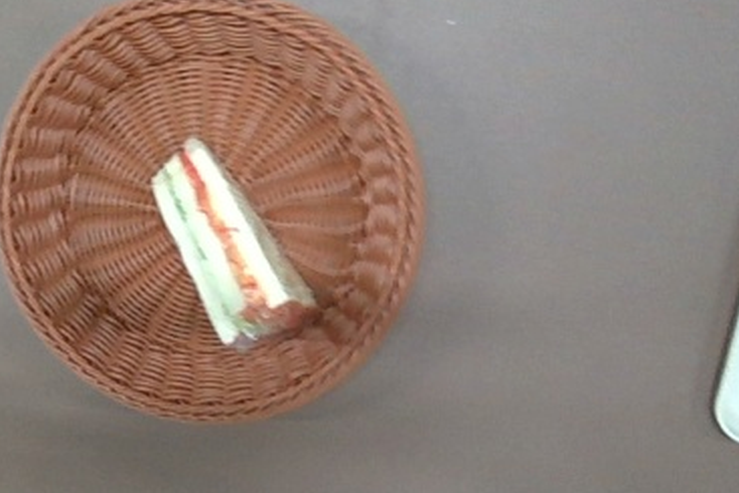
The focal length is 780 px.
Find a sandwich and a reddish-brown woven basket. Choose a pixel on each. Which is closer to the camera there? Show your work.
Sandwich: at (254, 294), depth ~ 47.4 cm
Reddish-brown woven basket: at (226, 67), depth ~ 54.0 cm
Depths: 47.4 < 54.0
Answer: sandwich
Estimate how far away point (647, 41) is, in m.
0.534
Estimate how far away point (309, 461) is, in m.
0.633
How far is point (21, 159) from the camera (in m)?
0.531
